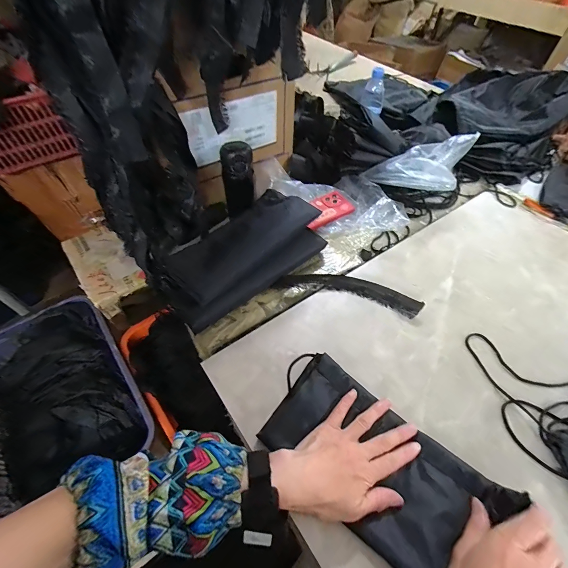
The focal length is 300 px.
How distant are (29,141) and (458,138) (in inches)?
40.50

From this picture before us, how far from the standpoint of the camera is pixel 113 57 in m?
0.386

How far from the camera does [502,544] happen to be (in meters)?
0.256

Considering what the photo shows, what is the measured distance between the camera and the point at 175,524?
9.86 inches

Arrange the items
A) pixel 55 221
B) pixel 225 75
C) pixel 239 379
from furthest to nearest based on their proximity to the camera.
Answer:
pixel 55 221 > pixel 225 75 > pixel 239 379

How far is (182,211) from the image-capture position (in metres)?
0.572

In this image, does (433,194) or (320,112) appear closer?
(433,194)

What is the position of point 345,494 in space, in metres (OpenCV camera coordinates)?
(0.064, 0.217, 0.304)

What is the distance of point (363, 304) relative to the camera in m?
0.506

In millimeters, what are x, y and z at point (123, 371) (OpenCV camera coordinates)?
(-455, 251, 852)

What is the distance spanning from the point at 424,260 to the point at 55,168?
1045 millimetres

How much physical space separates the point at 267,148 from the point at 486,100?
0.733 metres

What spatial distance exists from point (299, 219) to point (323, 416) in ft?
1.093

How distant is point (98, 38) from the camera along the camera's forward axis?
37.1cm

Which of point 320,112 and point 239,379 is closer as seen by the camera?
point 239,379

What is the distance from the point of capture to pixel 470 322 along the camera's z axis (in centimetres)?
48.0

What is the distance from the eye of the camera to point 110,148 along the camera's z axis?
410mm

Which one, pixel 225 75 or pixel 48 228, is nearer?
pixel 225 75

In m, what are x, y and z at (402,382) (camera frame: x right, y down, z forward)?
(0.171, 0.141, 0.423)

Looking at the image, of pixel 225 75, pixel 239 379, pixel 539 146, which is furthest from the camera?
pixel 539 146

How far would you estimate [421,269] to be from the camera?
1.815 ft

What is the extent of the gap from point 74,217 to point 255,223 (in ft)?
3.124

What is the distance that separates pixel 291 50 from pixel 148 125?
259mm
